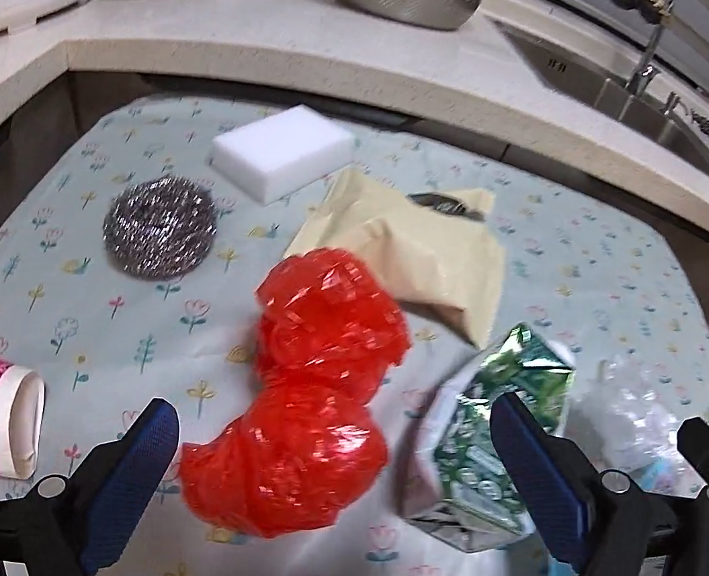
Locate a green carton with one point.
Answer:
(491,436)

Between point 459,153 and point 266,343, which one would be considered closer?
point 266,343

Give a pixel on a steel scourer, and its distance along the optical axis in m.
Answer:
[159, 234], 0.225 m

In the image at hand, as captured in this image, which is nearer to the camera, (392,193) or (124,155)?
(392,193)

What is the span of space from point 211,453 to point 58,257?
0.615 ft

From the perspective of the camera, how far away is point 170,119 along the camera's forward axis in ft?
1.169

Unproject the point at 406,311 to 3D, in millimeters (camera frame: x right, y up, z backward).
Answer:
(33, -15, -260)

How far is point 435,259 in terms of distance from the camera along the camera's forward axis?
0.249m

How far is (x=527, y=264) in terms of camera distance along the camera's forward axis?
1.030 feet

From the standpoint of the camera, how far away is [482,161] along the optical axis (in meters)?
0.402

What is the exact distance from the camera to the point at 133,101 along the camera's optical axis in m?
0.373

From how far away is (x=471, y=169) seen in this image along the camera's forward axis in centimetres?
38.8

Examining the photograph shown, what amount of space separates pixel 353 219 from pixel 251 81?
21.1 cm

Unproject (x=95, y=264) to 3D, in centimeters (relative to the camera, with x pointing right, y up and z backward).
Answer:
(-17.1, 1.5, -23.6)

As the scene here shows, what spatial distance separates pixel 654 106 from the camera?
2.375 ft

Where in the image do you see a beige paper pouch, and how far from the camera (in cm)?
(417,247), 24.9 cm

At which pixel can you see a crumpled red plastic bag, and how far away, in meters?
(309,401), 0.156 meters

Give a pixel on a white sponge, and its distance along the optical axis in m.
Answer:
(282, 156), 0.292 m

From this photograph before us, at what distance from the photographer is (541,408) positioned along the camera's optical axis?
199 millimetres

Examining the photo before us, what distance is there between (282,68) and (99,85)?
0.219m

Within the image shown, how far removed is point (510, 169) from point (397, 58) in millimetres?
166

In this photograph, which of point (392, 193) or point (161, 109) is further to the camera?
point (161, 109)
